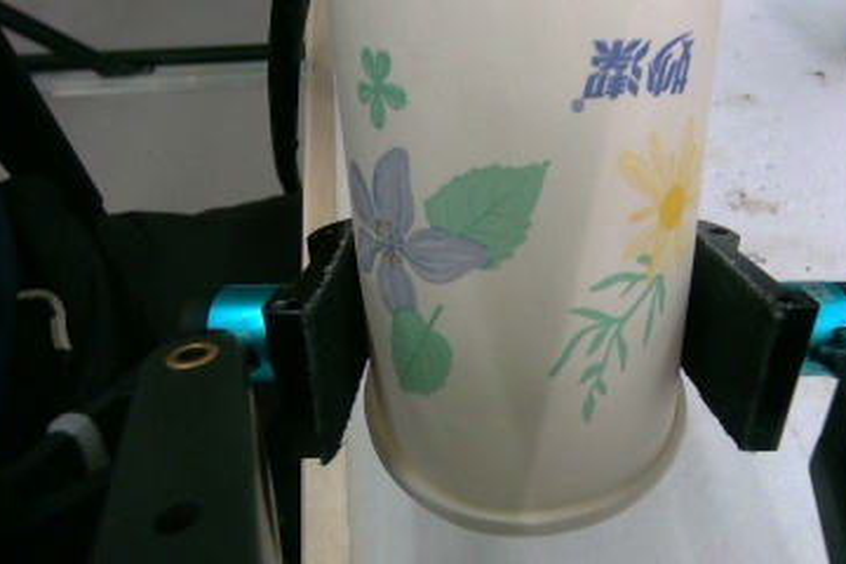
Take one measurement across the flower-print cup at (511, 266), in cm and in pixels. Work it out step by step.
Physical size ≈ 5.2 cm
Edge pixels: (360, 266), (689, 266)
Apparent size = 689 − 360 = 329 px
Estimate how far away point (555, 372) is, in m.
0.08
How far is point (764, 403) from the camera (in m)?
0.08
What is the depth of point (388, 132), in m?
0.07
